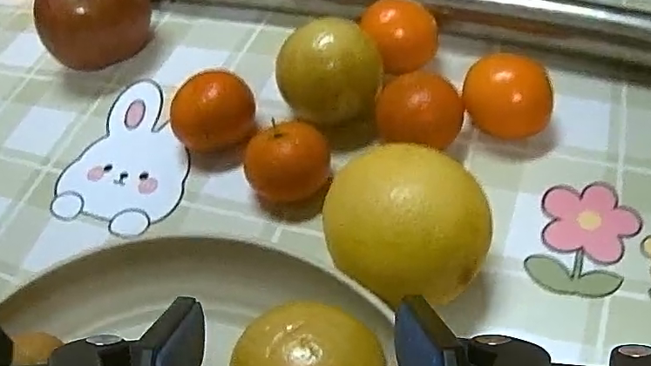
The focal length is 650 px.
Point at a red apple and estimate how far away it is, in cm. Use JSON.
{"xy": [93, 23], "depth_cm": 37.4}
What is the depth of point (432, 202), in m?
0.226
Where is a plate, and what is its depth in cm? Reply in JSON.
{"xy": [172, 271], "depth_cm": 23.0}
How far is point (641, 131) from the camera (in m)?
0.298
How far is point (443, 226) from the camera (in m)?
0.224
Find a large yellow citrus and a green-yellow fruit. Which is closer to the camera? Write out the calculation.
Large yellow citrus: pixel (408, 222), depth ~ 22.5 cm
Green-yellow fruit: pixel (329, 70), depth ~ 30.6 cm
Compare the depths: 22.5 < 30.6
Closer: large yellow citrus
